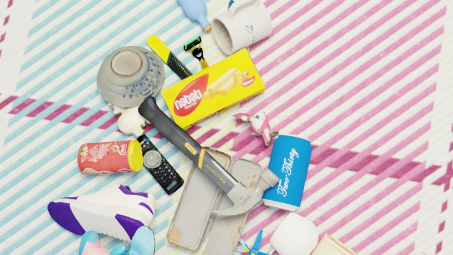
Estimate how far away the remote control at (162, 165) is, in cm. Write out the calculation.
Opposite edges: (136, 138), (178, 189)
Physical span across the line of sight ≈ 13.9 cm
Span in the image = √((178 − 136)² + (189 − 138)²) = 66 px
Focal length ≈ 530 px
Distance from the camera = focal length × physical span / span in the image = 530 × 13.9 / 66 = 111.6 cm
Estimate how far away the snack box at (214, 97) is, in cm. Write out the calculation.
Opposite edges: (169, 111), (256, 68)
Physical span across the line of sight ≈ 20.2 cm
Span in the image = √((256 − 169)² + (111 − 68)²) = 97 px
Distance from the camera = focal length × physical span / span in the image = 530 × 20.2 / 97 = 110.4 cm
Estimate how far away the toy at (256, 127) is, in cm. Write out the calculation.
Opposite edges: (237, 113), (270, 144)
Physical span across the line of sight ≈ 9.4 cm
Span in the image = √((270 − 237)² + (144 − 113)²) = 45 px
Distance from the camera = focal length × physical span / span in the image = 530 × 9.4 / 45 = 110.7 cm
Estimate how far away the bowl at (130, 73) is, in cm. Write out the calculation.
Opposite edges: (96, 78), (164, 77)
Physical span across the line of sight ≈ 14.3 cm
Span in the image = √((164 − 96)² + (78 − 77)²) = 68 px
Distance from the camera = focal length × physical span / span in the image = 530 × 14.3 / 68 = 111.5 cm
